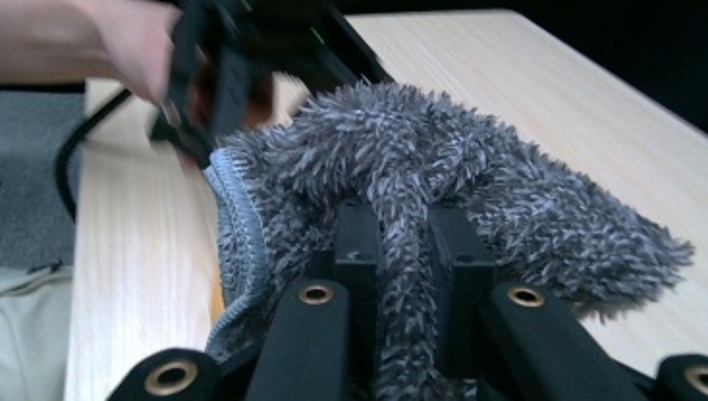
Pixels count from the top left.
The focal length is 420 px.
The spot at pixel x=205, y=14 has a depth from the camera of 16.7 cm.
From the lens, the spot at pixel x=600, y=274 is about 8.6 cm away.
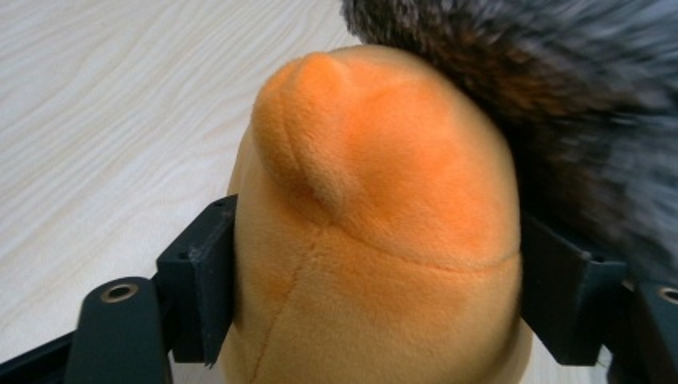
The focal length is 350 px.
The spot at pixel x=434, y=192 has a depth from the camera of 6.3 cm.
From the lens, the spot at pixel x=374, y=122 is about 6.3 cm away.
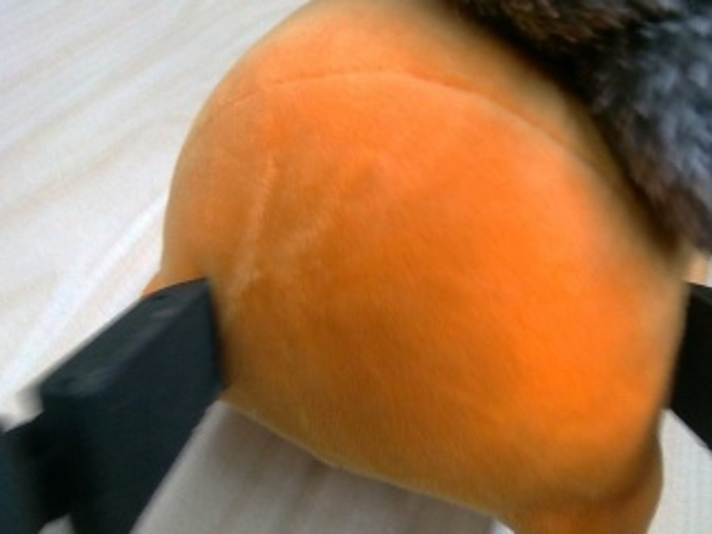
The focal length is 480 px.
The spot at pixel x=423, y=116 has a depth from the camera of 6.9 cm.
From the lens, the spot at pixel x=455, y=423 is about 7.2 cm away.
